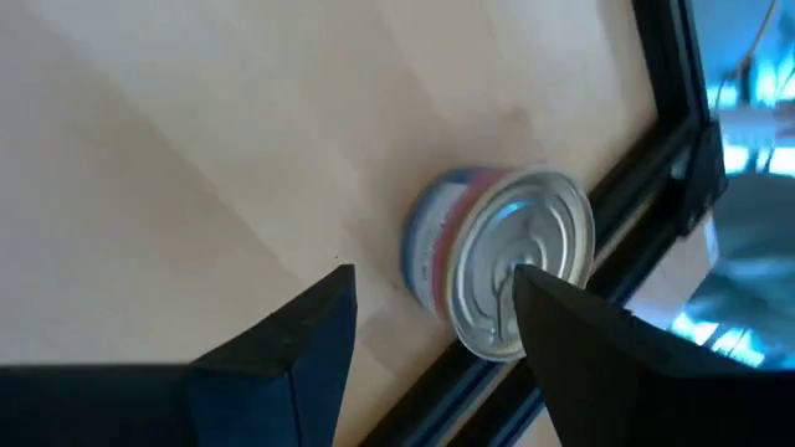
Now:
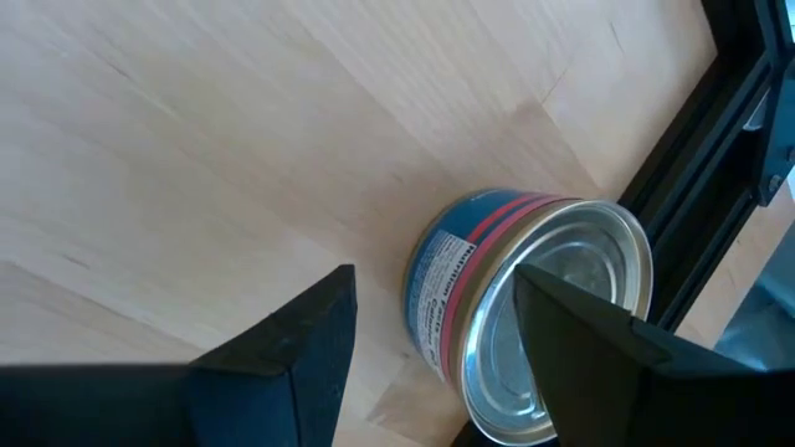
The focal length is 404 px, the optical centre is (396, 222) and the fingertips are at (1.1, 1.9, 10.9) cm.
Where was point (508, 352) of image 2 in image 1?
[482, 278]
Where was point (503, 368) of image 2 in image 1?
[478, 290]
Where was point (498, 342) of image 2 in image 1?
[477, 267]
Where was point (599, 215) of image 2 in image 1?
[557, 182]
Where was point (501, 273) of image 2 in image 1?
[477, 224]
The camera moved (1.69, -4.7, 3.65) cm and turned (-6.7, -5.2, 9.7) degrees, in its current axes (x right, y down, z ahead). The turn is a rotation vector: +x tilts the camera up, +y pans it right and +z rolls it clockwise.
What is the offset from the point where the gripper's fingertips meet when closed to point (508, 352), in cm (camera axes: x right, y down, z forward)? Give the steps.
In image 1: (482, 278)
Lens distortion: small
With the camera's turn undone = (482, 278) rotated by (6.7, 5.2, -9.7) degrees = (525, 213)
Disparity in y = 213 − 352 = -139 px
Pixels from centre = 213 − 222 = -9 px
Depth = (focal length × move down − pixels from centre × move ahead) ÷ disparity = (404 × (-4.7) − (-9) × 3.65) ÷ (-139) = (-1898.8 − (-32.85)) ÷ (-139) = -1865.95 ÷ (-139) = 13.4 cm
Right of the camera = (x − centre x) × depth ÷ focal length = (508 − 396) × 13.4 ÷ 404 = 3.7 cm
Down from the camera = (y − centre y) × depth ÷ focal length = (352 − 222) × 13.4 ÷ 404 = 4.3 cm
From the fingertips = (right, down, depth) − fingertips = (3.7, 4.3, 13.4) − (1.1, 1.9, 10.9) = (2.6, 2.4, 2.5) cm
Between the fingers? no
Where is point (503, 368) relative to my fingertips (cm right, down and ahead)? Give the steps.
In image 1: (478, 290)
Lens distortion: small
With the camera's turn undone = (478, 290) rotated by (6.7, 5.2, -9.7) degrees = (522, 225)
Disparity in y = 225 − 368 = -143 px
Pixels from centre = 225 − 222 = 3 px
Depth = (focal length × move down − pixels from centre × move ahead) ÷ disparity = (404 × (-4.7) − 3 × 3.65) ÷ (-143) = (-1898.8 − 10.95) ÷ (-143) = -1909.75 ÷ (-143) = 13.4 cm
Right of the camera = (x − centre x) × depth ÷ focal length = (503 − 396) × 13.4 ÷ 404 = 3.5 cm
Down from the camera = (y − centre y) × depth ÷ focal length = (368 − 222) × 13.4 ÷ 404 = 4.8 cm
From the fingertips = (right, down, depth) − fingertips = (3.5, 4.8, 13.4) − (1.1, 1.9, 10.9) = (2.4, 2.9, 2.5) cm
Between the fingers? no
